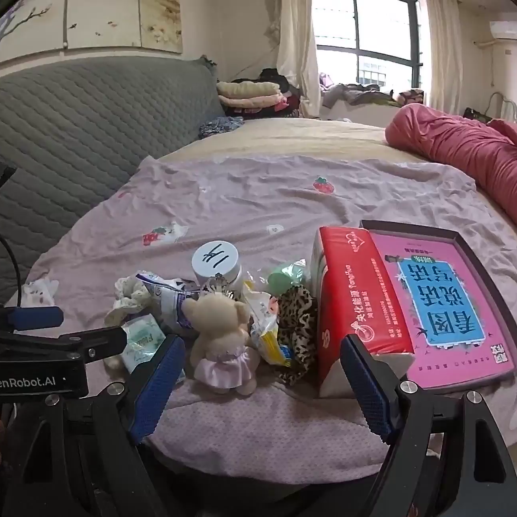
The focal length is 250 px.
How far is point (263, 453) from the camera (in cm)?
18.6
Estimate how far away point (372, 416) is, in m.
0.07
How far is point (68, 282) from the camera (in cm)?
35.2
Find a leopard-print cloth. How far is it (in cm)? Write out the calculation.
Position in the image: (298, 306)
Opposite edges: (297, 285), (297, 381)
Size in pixels = 381 - 285 = 96 px
Real size ≈ 9.6 cm
Depth = focal length × real size / size in pixels = 250 × 9.6 / 96 = 25.0 cm
